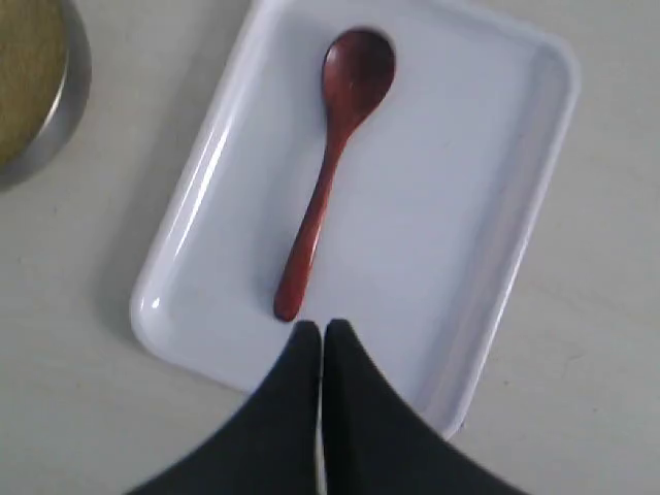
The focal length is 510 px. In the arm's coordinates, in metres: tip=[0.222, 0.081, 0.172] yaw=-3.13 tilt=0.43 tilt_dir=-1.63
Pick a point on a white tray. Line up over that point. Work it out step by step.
White tray: at (443, 175)
Spot straight below the gripper: (311, 302)
Error right in the image ≈ 0.079 m
Error up in the image ≈ 0.077 m
Image right, in the arm's axes = (cos(yaw), sin(yaw)) = (cos(-3.13), sin(-3.13)) = (-1.000, -0.012)
Image up, in the arm's axes = (-sin(yaw), cos(yaw)) = (0.012, -1.000)
Move = error right × image right + error up × image up = 0.079 × (-1.000, -0.012) + 0.077 × (0.012, -1.000) = (-0.078, -0.078) m
New position = tip + move = (0.222, 0.081) + (-0.078, -0.078) = (0.144, 0.003) m
Length of the move = √((-0.078)² + (-0.078)²) = 0.110 m
Lined up to begin with (within 0.02 m)? 0.110 ≥ 0.02, so no
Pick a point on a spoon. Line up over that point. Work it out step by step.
Spoon: at (361, 61)
Spot straight below the gripper: (311, 302)
Error right in the image ≈ 0.027 m
Error up in the image ≈ 0.142 m
Image right, in the arm's axes = (cos(yaw), sin(yaw)) = (cos(-3.13), sin(-3.13)) = (-1.000, -0.012)
Image up, in the arm's axes = (-sin(yaw), cos(yaw)) = (0.012, -1.000)
Move = error right × image right + error up × image up = 0.027 × (-1.000, -0.012) + 0.142 × (0.012, -1.000) = (-0.025, -0.142) m
New position = tip + move = (0.222, 0.081) + (-0.025, -0.142) = (0.197, -0.061) m
Length of the move = √((-0.025)² + (-0.142)²) = 0.144 m
Lined up to begin with (within 0.02 m)? 0.144 ≥ 0.02, so no
